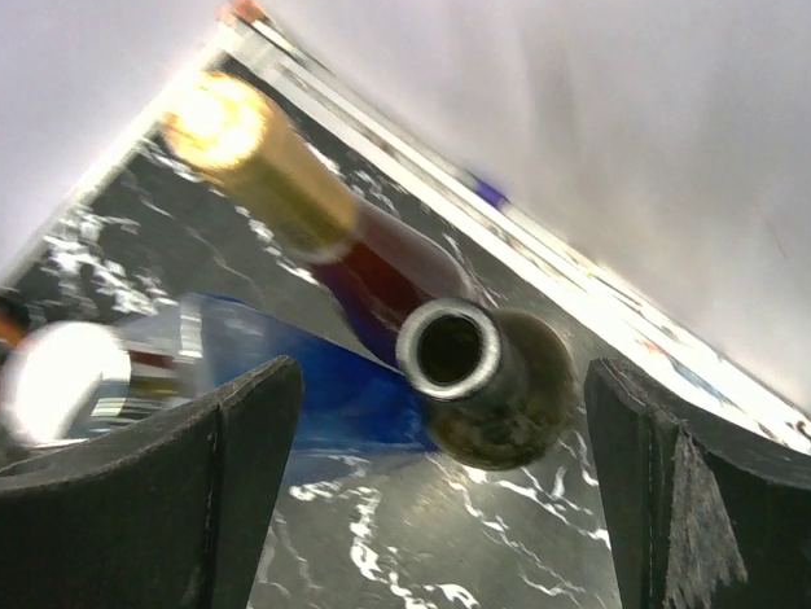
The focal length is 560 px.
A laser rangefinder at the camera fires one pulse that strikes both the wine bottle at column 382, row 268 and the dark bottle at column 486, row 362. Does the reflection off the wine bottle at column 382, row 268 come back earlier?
no
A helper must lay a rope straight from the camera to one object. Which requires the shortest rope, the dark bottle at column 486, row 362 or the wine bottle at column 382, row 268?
the dark bottle
